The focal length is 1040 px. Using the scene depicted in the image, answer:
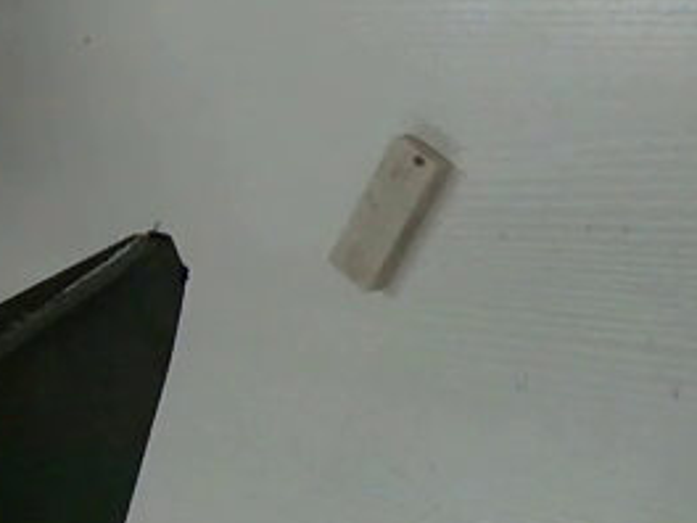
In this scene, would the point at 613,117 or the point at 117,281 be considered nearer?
the point at 117,281

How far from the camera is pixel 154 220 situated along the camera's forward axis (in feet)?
1.446

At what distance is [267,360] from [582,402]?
0.424 ft

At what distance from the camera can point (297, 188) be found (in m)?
0.395

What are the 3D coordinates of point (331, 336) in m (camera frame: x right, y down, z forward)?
(-0.005, 0.027, 0.391)

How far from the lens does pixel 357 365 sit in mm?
386

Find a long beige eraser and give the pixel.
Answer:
(386, 209)

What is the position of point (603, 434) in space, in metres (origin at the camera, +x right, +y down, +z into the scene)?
(0.081, 0.054, 0.331)

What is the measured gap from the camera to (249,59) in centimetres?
40.4

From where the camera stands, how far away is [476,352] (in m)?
0.356

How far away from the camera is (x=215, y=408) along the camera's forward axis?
42.8cm

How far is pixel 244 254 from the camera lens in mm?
414

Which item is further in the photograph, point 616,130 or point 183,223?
point 183,223

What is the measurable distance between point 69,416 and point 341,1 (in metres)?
0.280

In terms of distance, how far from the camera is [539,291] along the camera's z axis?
34.0 centimetres

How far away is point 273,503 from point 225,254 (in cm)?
9.5

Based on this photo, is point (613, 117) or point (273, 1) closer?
point (613, 117)

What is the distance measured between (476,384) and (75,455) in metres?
0.246
